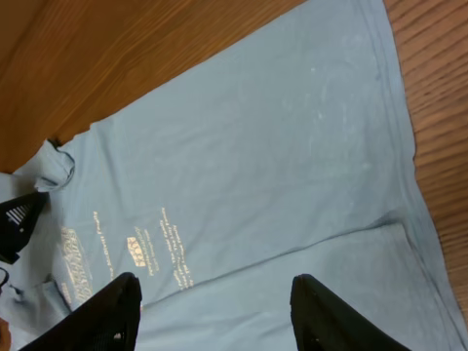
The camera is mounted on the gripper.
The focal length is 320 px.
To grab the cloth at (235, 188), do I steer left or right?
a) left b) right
b) right
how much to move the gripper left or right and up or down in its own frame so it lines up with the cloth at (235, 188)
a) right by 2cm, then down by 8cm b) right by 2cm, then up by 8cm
a) right by 2cm, then down by 8cm
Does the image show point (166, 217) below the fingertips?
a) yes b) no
b) no
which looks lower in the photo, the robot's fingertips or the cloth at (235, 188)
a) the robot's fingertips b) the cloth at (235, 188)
a) the robot's fingertips
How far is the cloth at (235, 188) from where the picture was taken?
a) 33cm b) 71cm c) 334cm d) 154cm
a) 33cm
